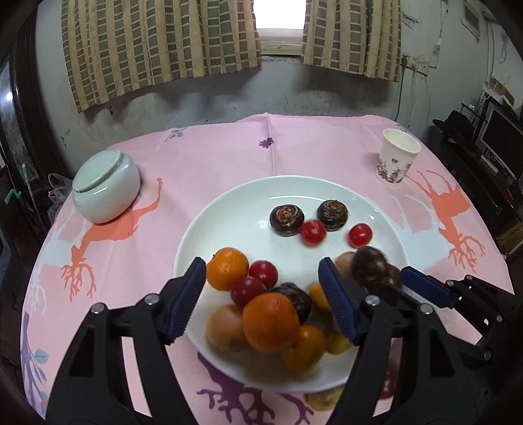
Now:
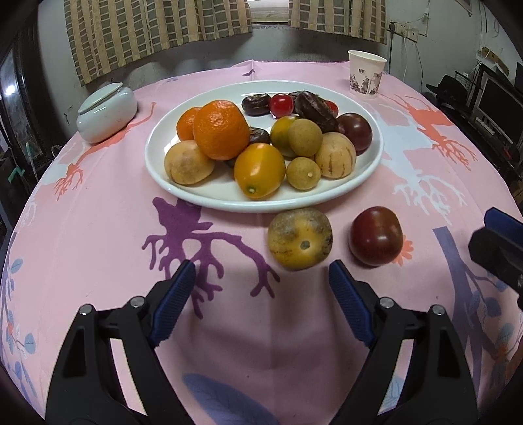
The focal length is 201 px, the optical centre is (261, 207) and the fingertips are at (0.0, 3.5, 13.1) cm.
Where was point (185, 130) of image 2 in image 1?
[218, 279]
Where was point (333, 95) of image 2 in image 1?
[366, 209]
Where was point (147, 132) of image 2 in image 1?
[158, 235]
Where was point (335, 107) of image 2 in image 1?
[369, 231]
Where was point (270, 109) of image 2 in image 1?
[301, 233]
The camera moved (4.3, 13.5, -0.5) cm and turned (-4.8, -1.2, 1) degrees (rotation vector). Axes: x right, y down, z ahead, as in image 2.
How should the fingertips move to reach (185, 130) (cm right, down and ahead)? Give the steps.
Same point in image 1: (218, 279)
Lens distortion: too large to triangulate
Estimated depth ≈ 18.3 cm
Right of the camera ≈ -7.7 cm
Down from the camera ≈ -7.8 cm
Offset = (right, down, depth) − fingertips = (-7.7, -7.8, 18.3) − (0.0, 3.5, 13.1) = (-7.7, -11.3, 5.2) cm
Between the fingers? no
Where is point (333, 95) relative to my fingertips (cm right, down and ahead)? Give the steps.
Same point in image 1: (366, 209)
Lens distortion: too large to triangulate
Estimated depth ≈ 23.7 cm
Right of the camera ≈ 10.1 cm
Down from the camera ≈ -15.6 cm
Offset = (right, down, depth) − fingertips = (10.1, -15.6, 23.7) − (0.0, 3.5, 13.1) = (10.1, -19.1, 10.6) cm
Between the fingers? no
